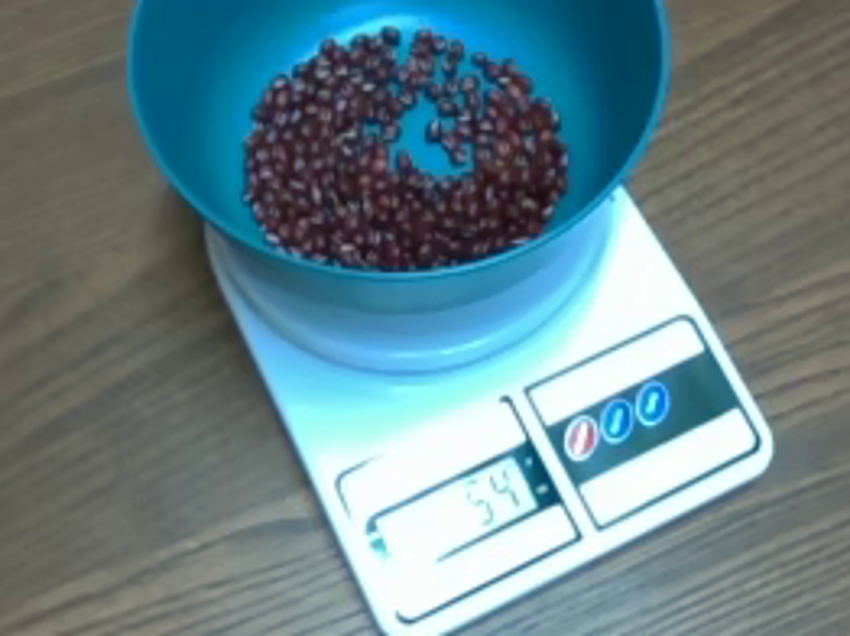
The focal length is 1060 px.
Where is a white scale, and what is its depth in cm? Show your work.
Position in the image: (520, 423)
Edges: (298, 446), (677, 270)
Apparent size = √((677 − 298)² + (446 − 270)²) = 418 px
Real size ≈ 15.1 cm
Depth = focal length × real size ÷ apparent size = 1060 × 15.1 ÷ 418 = 38.3 cm
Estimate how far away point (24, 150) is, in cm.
43.1
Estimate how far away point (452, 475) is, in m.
0.360
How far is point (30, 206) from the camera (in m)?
0.421
